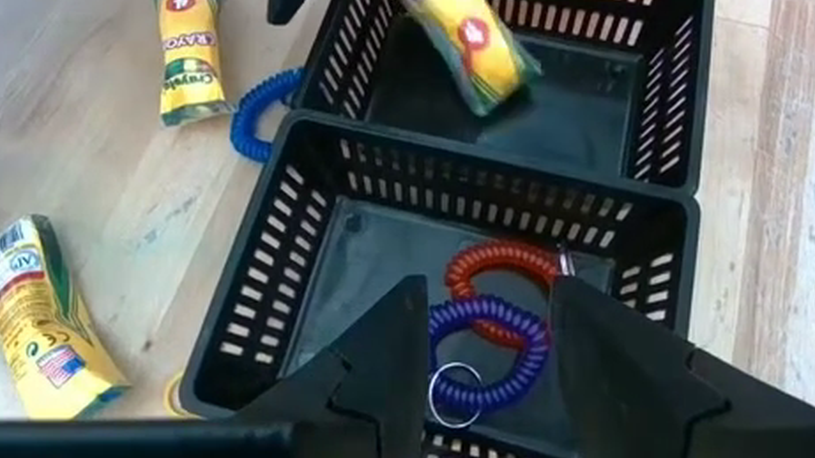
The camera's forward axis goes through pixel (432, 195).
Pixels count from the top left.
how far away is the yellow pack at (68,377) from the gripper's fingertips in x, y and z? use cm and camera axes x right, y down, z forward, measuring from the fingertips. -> (-14.6, 4.9, 10.2)
